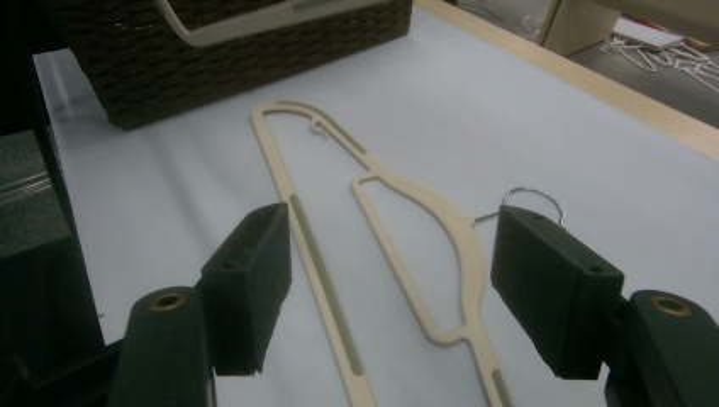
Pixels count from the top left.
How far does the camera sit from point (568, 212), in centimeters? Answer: 29.1
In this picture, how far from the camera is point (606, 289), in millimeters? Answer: 70
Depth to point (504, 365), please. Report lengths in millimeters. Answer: 214
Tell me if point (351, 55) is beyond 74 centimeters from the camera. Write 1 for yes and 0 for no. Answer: 0
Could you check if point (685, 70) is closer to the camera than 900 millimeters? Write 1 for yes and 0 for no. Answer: 0
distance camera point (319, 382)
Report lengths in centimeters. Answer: 20.8
